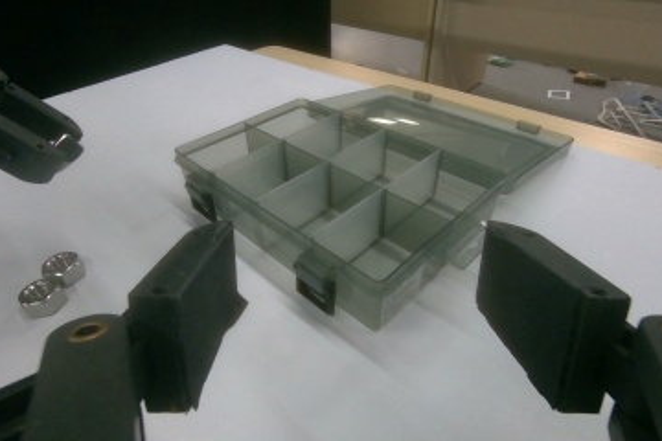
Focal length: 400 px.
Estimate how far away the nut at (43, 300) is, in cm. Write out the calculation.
Actual size ≈ 2.2 cm
Opposite edges: (28, 285), (54, 311)
Size in pixels = √((54 − 28)² + (311 − 285)²) = 37 px
Distance = focal length × actual size / size in pixels = 400 × 2.2 / 37 = 23.8 cm
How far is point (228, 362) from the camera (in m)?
0.203
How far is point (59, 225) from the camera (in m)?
0.296
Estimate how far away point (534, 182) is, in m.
0.317
